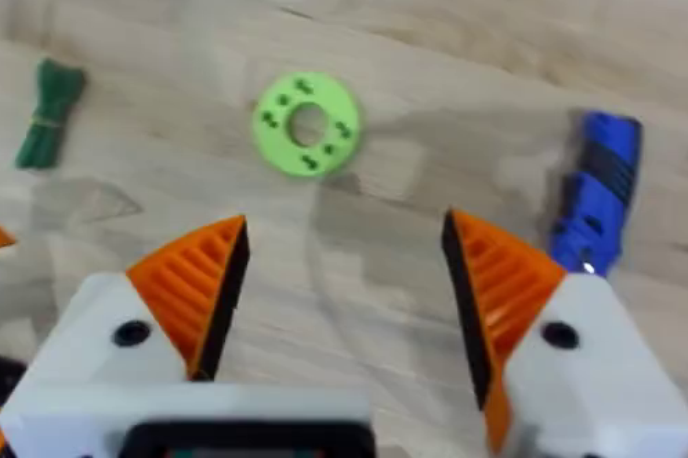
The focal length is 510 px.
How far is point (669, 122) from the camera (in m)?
0.418
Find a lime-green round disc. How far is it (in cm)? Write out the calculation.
Position in the image: (307, 87)
Opposite edges: (270, 162), (345, 86)
Apparent span = √((345 - 270)² + (162 - 86)²) = 107 px
Actual span ≈ 8.9 cm
Distance = focal length × actual span / apparent span = 510 × 8.9 / 107 = 42.4 cm
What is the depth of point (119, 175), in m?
0.462
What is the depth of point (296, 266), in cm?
45.6
